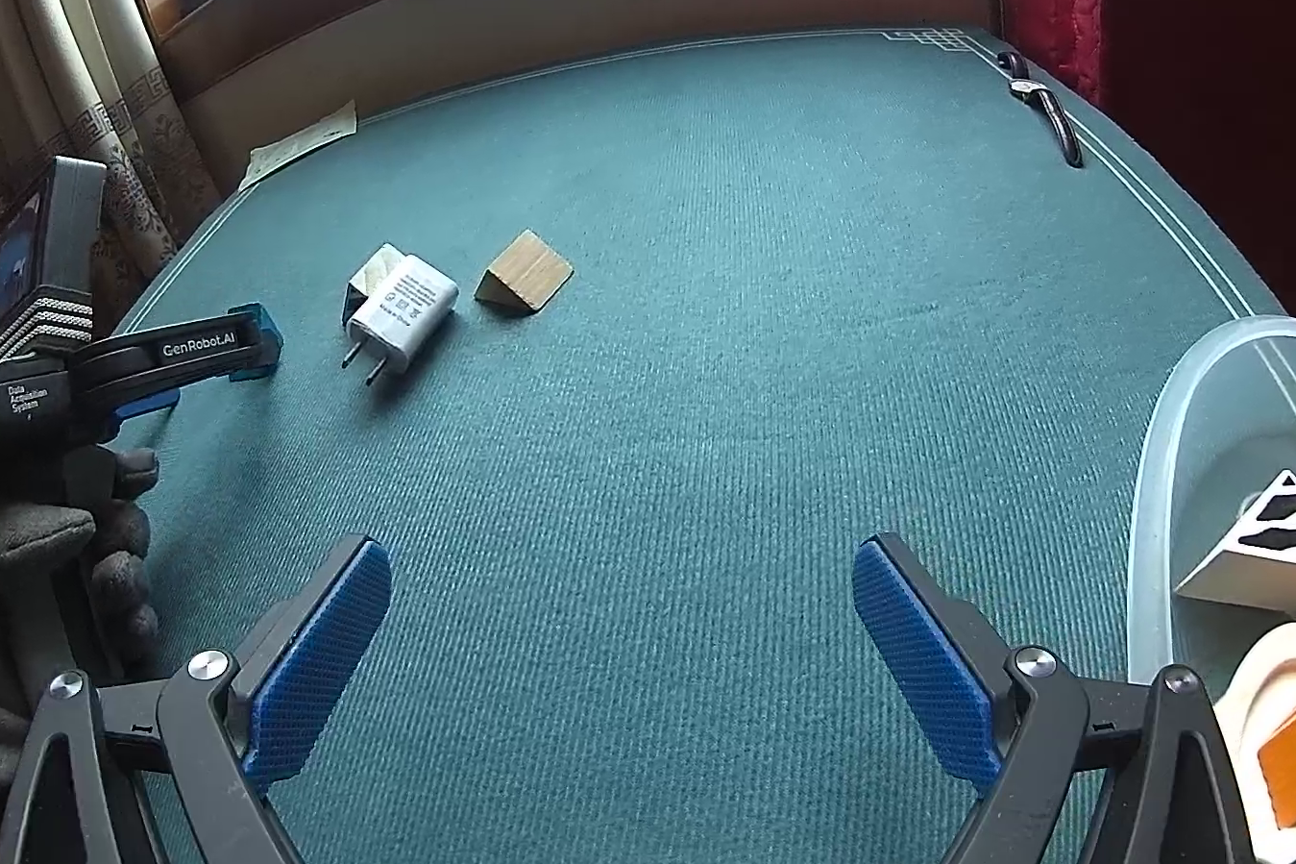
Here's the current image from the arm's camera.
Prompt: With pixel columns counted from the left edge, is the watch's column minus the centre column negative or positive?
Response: positive

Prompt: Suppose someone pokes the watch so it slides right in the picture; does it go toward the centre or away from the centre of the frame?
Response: away from the centre

